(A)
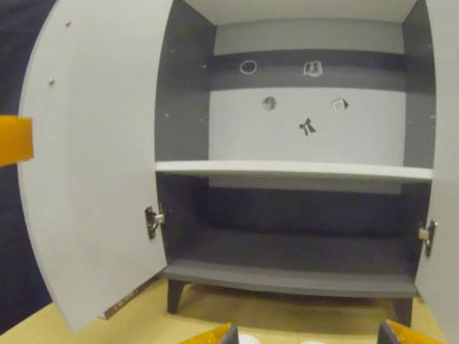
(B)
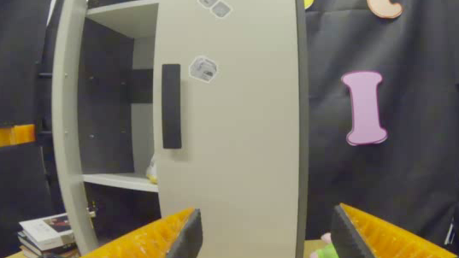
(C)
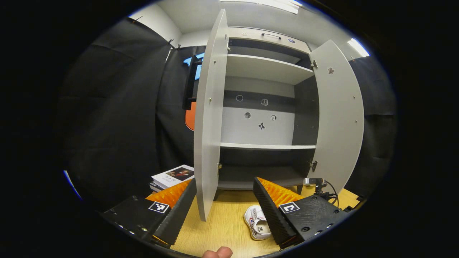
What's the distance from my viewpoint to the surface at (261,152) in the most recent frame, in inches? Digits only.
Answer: 25.4
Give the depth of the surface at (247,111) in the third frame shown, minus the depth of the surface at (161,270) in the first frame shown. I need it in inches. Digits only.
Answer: 7.1
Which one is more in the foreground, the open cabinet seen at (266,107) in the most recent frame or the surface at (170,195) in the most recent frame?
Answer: surface at (170,195) in the most recent frame
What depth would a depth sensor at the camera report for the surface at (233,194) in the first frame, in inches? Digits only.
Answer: 28.9
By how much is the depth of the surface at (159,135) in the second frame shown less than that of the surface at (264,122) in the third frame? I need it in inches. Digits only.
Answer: 7.5
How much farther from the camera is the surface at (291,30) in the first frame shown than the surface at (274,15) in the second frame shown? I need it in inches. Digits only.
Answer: 7.9
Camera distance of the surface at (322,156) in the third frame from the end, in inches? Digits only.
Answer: 26.1
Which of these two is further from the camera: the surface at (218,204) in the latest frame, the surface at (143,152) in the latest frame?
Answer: surface at (143,152) in the latest frame
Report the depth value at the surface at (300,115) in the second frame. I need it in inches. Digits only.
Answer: 19.0
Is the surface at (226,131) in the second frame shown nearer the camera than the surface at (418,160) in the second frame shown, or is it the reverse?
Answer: surface at (226,131) in the second frame shown
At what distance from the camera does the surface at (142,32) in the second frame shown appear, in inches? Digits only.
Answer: 29.8
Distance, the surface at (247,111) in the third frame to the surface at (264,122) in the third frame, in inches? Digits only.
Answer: 4.9
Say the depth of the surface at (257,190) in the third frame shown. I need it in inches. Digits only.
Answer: 5.0
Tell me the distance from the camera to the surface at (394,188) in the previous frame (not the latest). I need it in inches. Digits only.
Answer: 36.6
